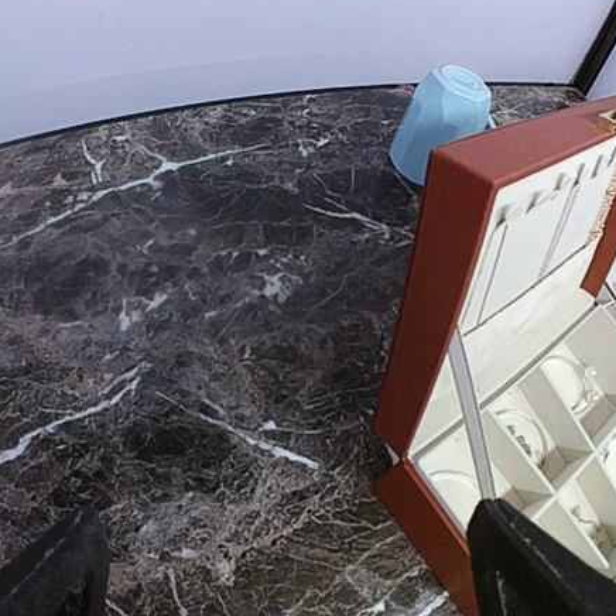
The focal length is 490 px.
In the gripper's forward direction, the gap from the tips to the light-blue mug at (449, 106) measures 37.0 cm.
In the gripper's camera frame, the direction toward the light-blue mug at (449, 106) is up.
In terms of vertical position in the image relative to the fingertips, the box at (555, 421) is further up.
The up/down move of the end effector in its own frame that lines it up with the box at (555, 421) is 13.8 cm down.
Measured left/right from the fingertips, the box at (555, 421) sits 20.5 cm right.
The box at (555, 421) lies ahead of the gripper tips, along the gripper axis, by 18.2 cm.
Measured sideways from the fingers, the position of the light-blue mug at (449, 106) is 15.1 cm right.
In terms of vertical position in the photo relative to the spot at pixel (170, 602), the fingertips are further up.
